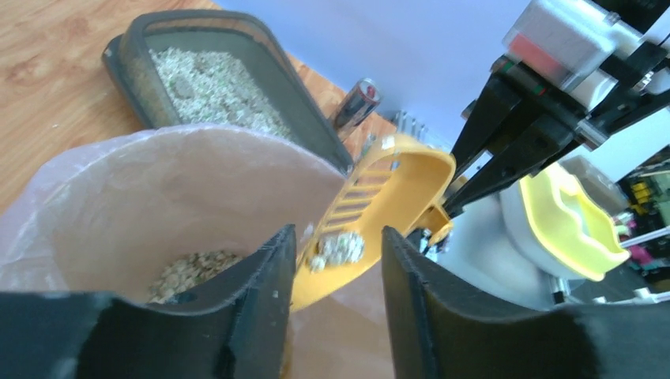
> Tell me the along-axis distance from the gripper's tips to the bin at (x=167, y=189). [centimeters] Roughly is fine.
Approximately 8 centimeters
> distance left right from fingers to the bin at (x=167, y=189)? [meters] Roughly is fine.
0.13 meters left
